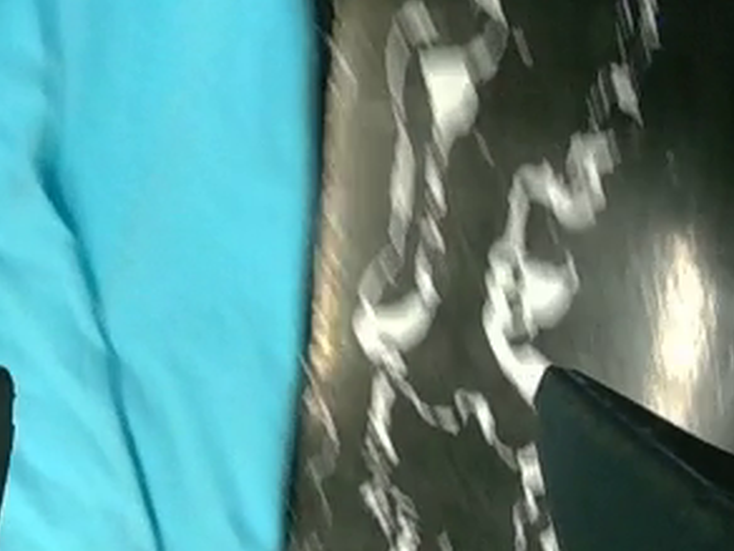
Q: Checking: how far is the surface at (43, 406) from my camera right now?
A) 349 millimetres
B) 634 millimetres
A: A) 349 millimetres
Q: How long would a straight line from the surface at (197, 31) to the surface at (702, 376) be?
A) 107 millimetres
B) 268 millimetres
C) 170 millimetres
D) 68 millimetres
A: C) 170 millimetres
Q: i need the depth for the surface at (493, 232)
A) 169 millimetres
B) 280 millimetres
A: B) 280 millimetres
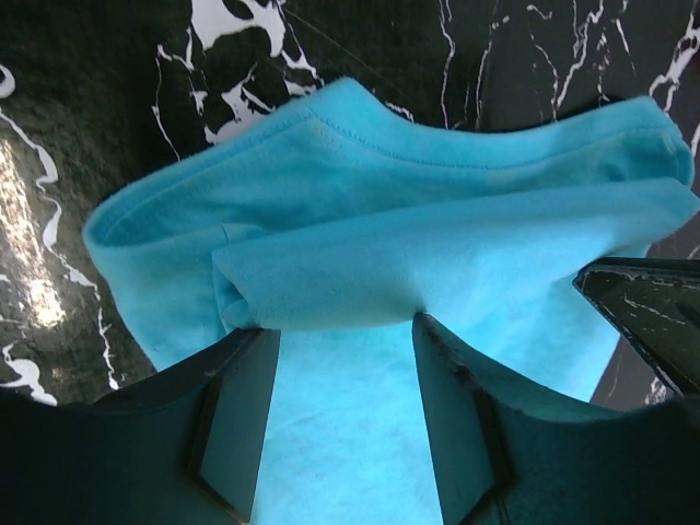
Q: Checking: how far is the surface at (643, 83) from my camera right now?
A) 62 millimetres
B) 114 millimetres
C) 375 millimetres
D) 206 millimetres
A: D) 206 millimetres
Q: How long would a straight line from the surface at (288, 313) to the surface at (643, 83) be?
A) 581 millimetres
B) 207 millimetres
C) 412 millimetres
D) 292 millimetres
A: B) 207 millimetres
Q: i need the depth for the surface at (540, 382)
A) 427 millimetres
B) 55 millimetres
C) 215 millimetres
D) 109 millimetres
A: C) 215 millimetres
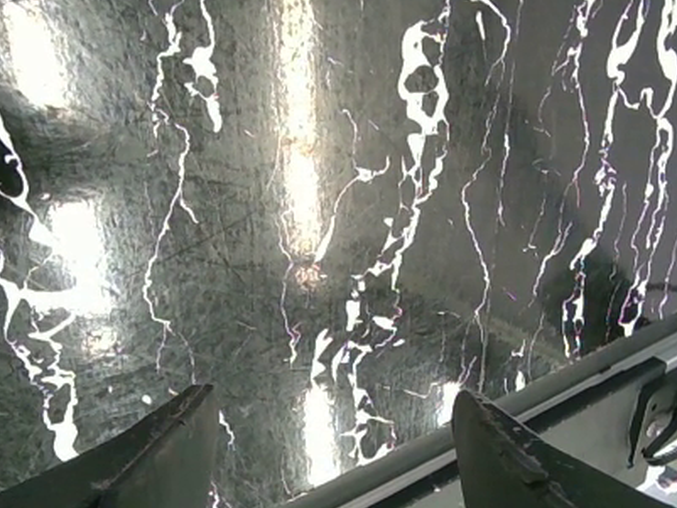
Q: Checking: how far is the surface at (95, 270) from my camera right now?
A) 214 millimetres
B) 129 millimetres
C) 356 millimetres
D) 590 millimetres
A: A) 214 millimetres
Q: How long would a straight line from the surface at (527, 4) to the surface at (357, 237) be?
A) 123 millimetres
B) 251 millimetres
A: A) 123 millimetres
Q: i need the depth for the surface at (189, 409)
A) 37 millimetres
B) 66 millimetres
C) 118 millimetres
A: C) 118 millimetres
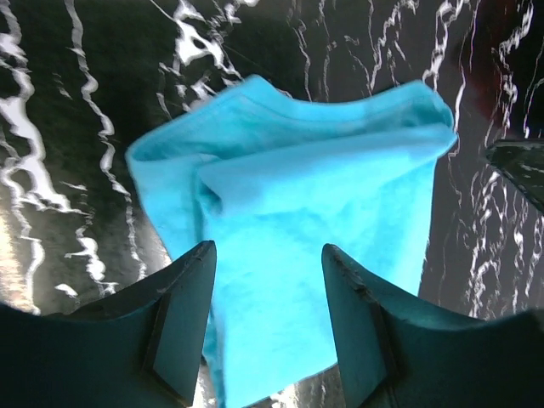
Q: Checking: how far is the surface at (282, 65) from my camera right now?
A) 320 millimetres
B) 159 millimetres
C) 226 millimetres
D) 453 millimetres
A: C) 226 millimetres
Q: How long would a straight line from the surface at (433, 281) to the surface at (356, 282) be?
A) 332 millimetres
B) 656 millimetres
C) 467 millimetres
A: A) 332 millimetres
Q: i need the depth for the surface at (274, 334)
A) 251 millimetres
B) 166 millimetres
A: A) 251 millimetres
